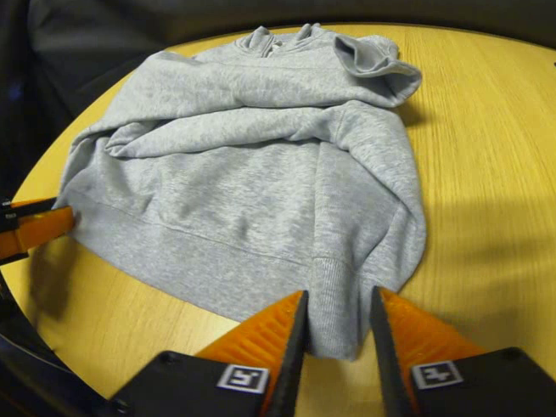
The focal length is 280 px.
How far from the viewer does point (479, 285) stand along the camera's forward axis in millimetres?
120

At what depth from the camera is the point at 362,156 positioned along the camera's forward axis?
179 mm

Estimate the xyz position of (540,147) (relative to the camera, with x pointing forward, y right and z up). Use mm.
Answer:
(151, 229, 57)

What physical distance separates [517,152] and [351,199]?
0.517 ft

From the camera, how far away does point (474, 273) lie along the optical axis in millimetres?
125

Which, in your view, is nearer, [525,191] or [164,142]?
[525,191]

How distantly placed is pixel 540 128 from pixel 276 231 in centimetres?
27.2

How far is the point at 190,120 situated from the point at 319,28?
10.48 inches

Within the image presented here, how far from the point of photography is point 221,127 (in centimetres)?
22.8

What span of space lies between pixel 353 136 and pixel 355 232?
0.086 meters

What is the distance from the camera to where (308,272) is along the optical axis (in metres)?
0.156

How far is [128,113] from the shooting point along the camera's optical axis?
10.48 inches

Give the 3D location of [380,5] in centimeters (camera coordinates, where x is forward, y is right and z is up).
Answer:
(34.3, 16.6, 42.7)

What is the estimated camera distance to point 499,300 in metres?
0.110

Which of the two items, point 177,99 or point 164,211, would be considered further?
point 177,99

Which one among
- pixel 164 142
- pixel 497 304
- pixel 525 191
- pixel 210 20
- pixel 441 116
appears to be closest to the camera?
pixel 497 304

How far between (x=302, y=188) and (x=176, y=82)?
192 mm

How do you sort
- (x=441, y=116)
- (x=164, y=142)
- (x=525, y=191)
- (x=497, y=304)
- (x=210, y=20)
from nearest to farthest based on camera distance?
(x=497, y=304) < (x=525, y=191) < (x=441, y=116) < (x=164, y=142) < (x=210, y=20)

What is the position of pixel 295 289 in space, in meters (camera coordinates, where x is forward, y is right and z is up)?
(0.153, 0.009, -0.053)

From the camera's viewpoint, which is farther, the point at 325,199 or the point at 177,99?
the point at 177,99

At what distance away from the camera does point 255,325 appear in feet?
0.370

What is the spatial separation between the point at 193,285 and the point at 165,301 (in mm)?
29

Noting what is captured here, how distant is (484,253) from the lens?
129 millimetres
